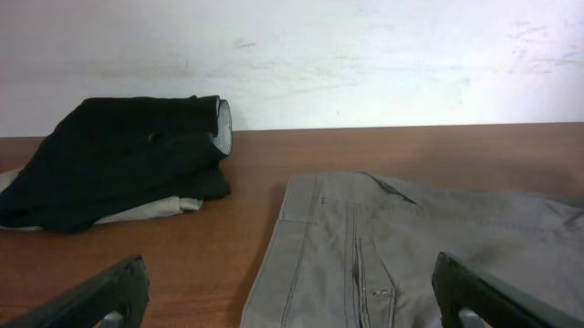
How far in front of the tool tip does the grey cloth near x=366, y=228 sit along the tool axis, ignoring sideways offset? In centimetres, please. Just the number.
22
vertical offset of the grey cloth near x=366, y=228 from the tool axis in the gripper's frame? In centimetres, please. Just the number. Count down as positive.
16
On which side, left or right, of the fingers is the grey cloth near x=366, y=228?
right
